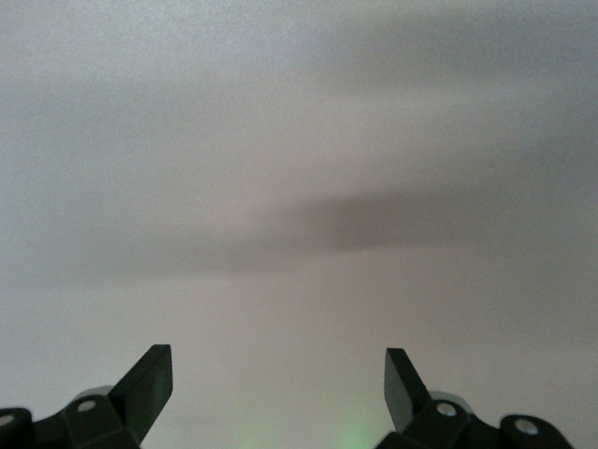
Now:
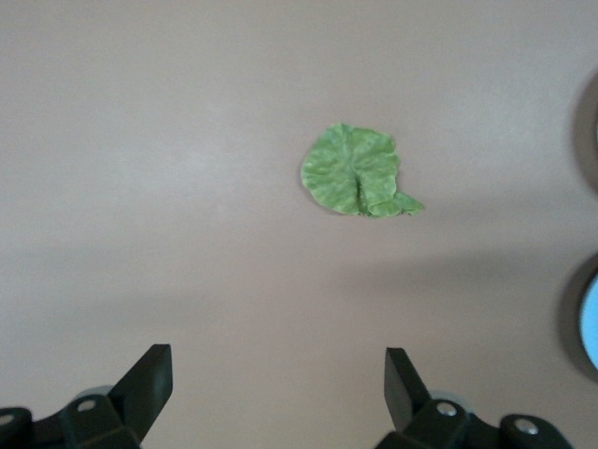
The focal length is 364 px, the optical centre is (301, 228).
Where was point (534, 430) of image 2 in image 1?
on the gripper
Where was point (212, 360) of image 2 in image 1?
[143, 289]
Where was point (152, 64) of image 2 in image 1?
out of view
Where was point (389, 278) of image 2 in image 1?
[462, 147]
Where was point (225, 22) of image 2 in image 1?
out of view
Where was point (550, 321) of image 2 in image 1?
out of view
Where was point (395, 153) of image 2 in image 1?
out of view
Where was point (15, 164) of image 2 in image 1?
out of view
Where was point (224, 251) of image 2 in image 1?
[119, 96]
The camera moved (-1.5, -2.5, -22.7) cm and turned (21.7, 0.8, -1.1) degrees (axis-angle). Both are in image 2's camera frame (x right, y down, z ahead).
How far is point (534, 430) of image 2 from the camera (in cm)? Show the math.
In image 1: it moves with the camera, so can't triangulate
Estimated depth ≈ 9.3 cm
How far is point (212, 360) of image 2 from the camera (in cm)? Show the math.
In image 1: (143, 289)
Lens distortion: small
With the camera's turn undone = (143, 289) rotated by (-21.7, -0.8, 1.1) degrees = (109, 446)
Disparity in x = 109 - 212 = -103 px
Pixels from centre = 109 - 301 = -192 px
Depth = (focal length * move right - pixels from centre * move ahead) / disparity = (364 * (-1.5) - (-192) * (-22.7)) / (-103) = (-546 - 4358.4) / (-103) = -4904.4 / (-103) = 47.6 cm
